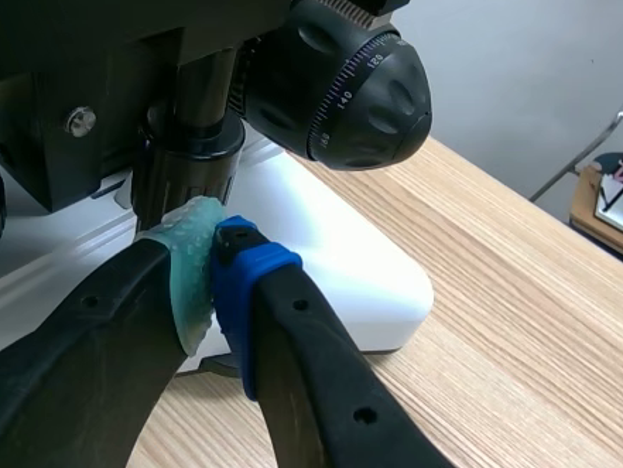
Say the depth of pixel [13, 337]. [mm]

161 mm

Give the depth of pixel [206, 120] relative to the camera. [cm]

13.2 cm

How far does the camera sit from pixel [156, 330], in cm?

9.9 cm

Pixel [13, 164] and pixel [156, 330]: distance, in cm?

11.4 cm

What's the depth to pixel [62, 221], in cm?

17.9 cm

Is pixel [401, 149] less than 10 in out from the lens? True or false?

True

